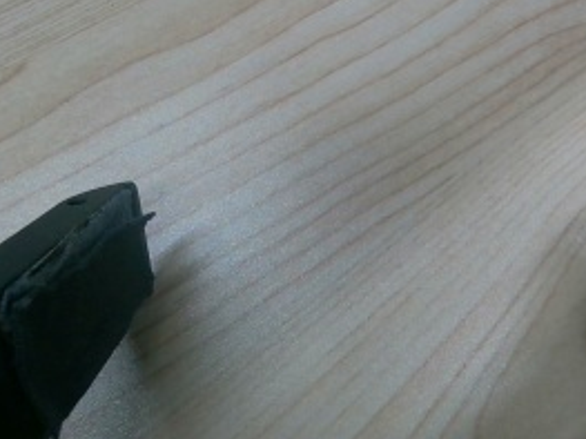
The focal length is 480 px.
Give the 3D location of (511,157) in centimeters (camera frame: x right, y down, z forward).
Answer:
(4.9, -1.4, 10.4)

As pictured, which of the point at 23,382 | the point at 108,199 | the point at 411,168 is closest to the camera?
the point at 23,382

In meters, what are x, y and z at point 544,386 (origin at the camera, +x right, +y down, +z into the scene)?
(0.048, 0.032, 0.087)

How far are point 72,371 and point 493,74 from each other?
4.12 inches

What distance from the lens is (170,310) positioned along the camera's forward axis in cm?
9.8

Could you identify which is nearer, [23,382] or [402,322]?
[23,382]

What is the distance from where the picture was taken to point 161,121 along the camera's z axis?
0.113 m

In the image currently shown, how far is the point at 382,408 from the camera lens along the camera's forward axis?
8.9cm

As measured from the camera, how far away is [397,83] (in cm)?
11.2

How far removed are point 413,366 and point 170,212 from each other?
0.192ft

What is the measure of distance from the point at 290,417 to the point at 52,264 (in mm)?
49

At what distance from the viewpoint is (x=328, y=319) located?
3.74 inches

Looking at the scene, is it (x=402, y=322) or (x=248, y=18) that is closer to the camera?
(x=402, y=322)

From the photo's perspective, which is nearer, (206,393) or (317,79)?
(206,393)

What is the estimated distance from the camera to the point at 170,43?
0.120 metres

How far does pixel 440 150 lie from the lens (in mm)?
105

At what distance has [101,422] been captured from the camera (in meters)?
0.092

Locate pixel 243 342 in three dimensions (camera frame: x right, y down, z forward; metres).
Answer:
(-0.009, 0.024, 0.095)

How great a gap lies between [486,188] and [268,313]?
5.4 centimetres

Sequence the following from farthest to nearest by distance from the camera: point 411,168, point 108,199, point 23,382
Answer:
point 411,168 > point 108,199 > point 23,382

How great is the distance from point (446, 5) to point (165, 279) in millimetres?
95

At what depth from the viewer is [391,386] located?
0.295 ft

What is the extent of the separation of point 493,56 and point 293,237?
0.067 m
